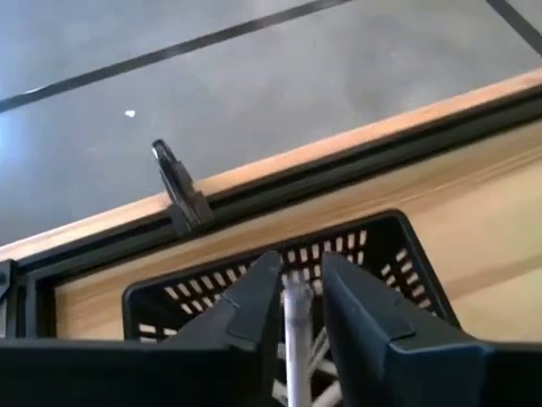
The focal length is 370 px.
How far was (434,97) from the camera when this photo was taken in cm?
135.5

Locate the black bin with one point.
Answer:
(382, 244)

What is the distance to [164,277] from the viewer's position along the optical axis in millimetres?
193

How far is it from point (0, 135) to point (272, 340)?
188.2cm

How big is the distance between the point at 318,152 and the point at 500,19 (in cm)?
171.8

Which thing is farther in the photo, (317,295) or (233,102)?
(233,102)

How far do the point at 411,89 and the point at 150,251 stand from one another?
137.1 centimetres

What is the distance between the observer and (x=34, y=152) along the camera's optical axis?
1.460m

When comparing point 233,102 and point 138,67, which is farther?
point 138,67

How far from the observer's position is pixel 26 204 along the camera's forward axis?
1.345 m

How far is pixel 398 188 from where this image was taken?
0.846ft

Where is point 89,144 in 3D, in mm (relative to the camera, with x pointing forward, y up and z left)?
(1444, 235, 719)

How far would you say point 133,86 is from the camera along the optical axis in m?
1.566

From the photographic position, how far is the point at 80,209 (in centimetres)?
130.6

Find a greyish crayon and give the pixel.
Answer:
(295, 328)

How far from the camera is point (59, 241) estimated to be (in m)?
0.250

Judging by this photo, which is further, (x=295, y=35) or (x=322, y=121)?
(x=295, y=35)

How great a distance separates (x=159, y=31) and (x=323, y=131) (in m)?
0.983

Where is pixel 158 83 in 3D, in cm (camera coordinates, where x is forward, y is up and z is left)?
(155.8, 51.3, 47.9)
